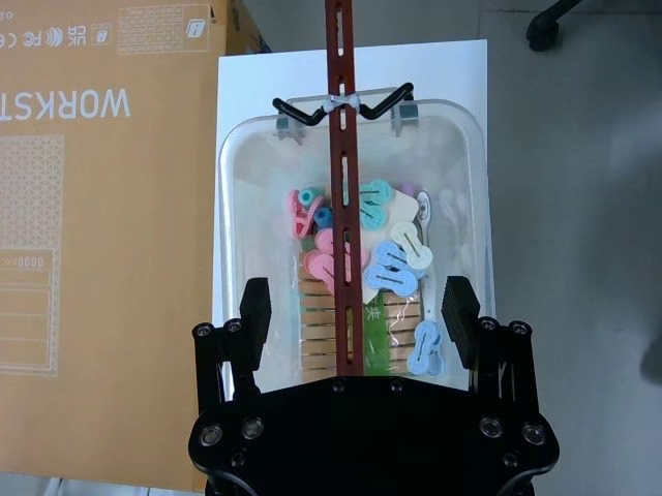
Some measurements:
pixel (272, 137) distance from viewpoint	326 millimeters
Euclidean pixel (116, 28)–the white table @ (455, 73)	442 millimeters
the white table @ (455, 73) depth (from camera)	432 millimeters
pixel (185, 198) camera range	517 millimeters
